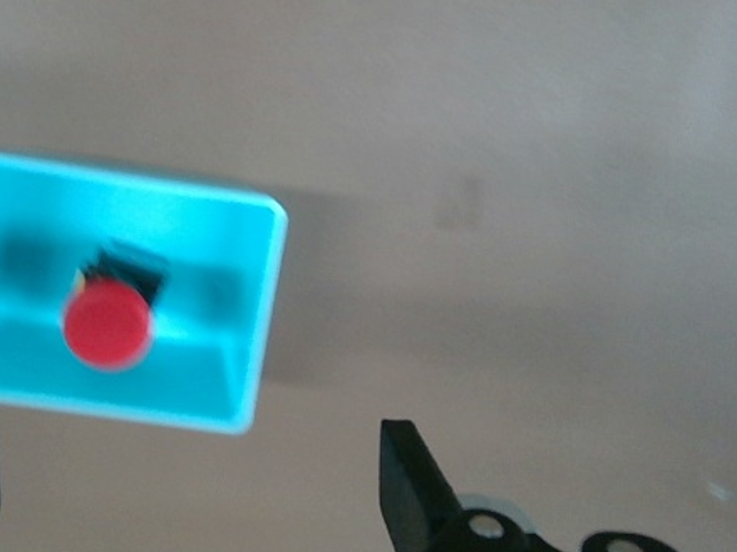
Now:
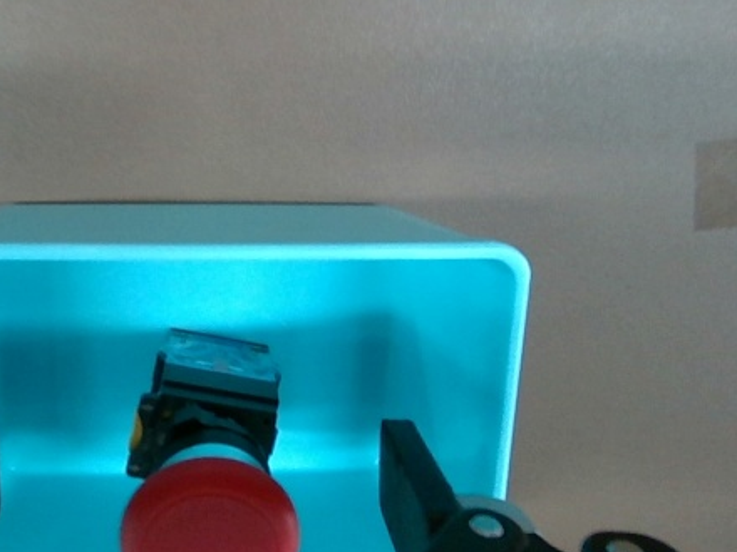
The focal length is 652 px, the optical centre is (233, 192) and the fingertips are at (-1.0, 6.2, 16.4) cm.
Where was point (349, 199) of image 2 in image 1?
[222, 174]
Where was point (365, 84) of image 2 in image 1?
[241, 104]
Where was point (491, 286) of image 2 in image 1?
[265, 224]
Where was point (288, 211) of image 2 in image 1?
[183, 173]
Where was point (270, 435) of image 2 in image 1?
[153, 297]
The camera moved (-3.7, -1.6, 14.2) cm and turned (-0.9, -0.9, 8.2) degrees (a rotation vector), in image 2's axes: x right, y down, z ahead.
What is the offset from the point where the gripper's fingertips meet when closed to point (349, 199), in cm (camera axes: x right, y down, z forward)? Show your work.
Match in image 1: (222, 174)
Lens distortion: small
With the camera's turn undone = (222, 174) rotated by (0.9, 0.9, -8.2) degrees = (229, 165)
Shift in x = 229 − 349 = -120 px
Pixels from centre = 229 − 233 = -4 px
Depth = (focal length × move right − pixels from centre × move ahead) ÷ shift = (652 × (-3.7) − (-4) × 14.2) ÷ (-120) = (-2412.4 − (-56.8)) ÷ (-120) = -2355.6 ÷ (-120) = 19.6 cm
Right of the camera = (x − centre x) × depth ÷ focal length = (349 − 233) × 19.6 ÷ 652 = 3.5 cm
Down from the camera = (y − centre y) × depth ÷ focal length = (199 − 192) × 19.6 ÷ 652 = 0.2 cm
From the fingertips = (right, down, depth) − fingertips = (3.5, 0.2, 19.6) − (-1.0, 6.2, 16.4) = (4.5, -6.0, 3.2) cm
Is that point where the fingertips would close? no
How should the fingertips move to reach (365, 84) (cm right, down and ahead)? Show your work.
Match in image 1: (241, 104)
Lens distortion: small
With the camera's turn undone = (241, 104) rotated by (0.9, 0.9, -8.2) degrees = (238, 93)
Shift in x = 238 − 365 = -127 px
Pixels from centre = 238 − 233 = 5 px
Depth = (focal length × move right − pixels from centre × move ahead) ÷ shift = (652 × (-3.7) − 5 × 14.2) ÷ (-127) = (-2412.4 − 71) ÷ (-127) = -2483.4 ÷ (-127) = 19.6 cm
Right of the camera = (x − centre x) × depth ÷ focal length = (365 − 233) × 19.6 ÷ 652 = 4.0 cm
Down from the camera = (y − centre y) × depth ÷ focal length = (84 − 192) × 19.6 ÷ 652 = -3.2 cm
From the fingertips = (right, down, depth) − fingertips = (4.0, -3.2, 19.6) − (-1.0, 6.2, 16.4) = (5.0, -9.4, 3.2) cm
Is that point where the fingertips would close? no
